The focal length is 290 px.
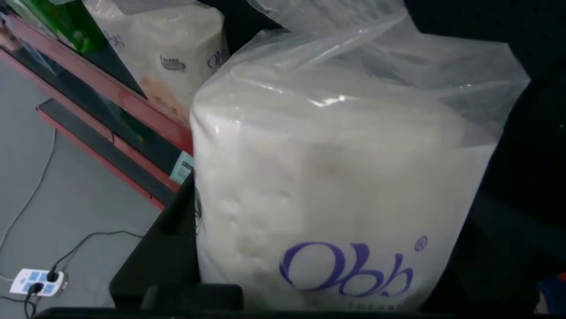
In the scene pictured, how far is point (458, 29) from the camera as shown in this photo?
0.399m

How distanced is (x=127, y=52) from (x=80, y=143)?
129.5 cm

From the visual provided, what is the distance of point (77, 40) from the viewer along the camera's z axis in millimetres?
497

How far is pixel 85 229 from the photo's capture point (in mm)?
1317

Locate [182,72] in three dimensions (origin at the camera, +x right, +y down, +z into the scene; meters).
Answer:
(-0.098, -0.086, 0.295)

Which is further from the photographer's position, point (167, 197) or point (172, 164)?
point (167, 197)

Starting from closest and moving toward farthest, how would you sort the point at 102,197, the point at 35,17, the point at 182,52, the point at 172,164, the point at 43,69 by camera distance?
1. the point at 182,52
2. the point at 35,17
3. the point at 172,164
4. the point at 43,69
5. the point at 102,197

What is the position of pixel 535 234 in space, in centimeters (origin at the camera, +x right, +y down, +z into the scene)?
(28.0, 8.4, 32.0)

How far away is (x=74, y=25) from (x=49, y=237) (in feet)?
3.932

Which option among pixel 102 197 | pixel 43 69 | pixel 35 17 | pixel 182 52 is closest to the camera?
pixel 182 52

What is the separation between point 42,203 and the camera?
52.93 inches

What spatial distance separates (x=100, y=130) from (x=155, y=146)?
0.773 feet

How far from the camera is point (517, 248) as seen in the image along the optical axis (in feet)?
1.050

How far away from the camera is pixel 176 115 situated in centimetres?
40.1

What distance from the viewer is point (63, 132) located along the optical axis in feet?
4.541

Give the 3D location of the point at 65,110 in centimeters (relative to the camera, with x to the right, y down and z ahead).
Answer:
(-103.9, -22.9, 141.7)

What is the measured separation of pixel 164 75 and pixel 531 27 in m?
0.432

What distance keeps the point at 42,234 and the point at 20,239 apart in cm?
8.2

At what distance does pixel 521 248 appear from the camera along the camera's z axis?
0.319m

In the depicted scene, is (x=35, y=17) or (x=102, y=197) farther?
(x=102, y=197)

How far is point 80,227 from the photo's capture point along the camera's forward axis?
4.329ft

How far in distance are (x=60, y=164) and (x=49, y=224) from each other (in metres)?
0.294

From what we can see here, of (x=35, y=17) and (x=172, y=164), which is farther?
(x=172, y=164)
